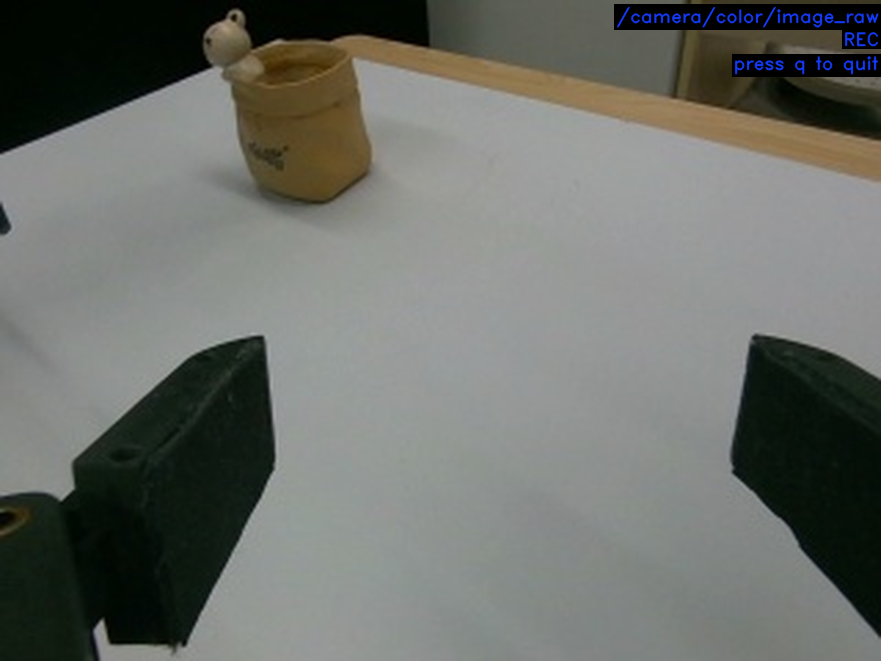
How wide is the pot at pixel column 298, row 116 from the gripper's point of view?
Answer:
roughly 0.074 meters
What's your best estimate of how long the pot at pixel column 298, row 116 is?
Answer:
My estimate is 0.105 meters.
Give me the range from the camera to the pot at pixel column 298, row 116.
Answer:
Around 0.340 meters.
